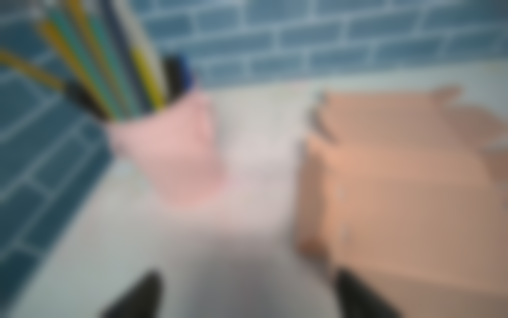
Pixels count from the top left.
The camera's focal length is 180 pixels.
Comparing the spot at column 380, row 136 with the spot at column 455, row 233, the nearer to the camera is the spot at column 455, row 233.
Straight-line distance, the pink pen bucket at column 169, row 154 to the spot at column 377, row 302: 16.6 centimetres.
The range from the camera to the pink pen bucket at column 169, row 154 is 16.4 centimetres.
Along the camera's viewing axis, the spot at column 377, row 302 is 6.6 centimetres out.
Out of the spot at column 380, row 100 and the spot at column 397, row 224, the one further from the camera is the spot at column 380, row 100.
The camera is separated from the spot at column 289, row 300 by 15.0 centimetres.
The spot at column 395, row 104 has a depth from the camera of 29.2 centimetres.
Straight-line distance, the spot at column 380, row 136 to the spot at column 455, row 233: 13.4 centimetres.
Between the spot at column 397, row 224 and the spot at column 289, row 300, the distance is 12.8 centimetres.
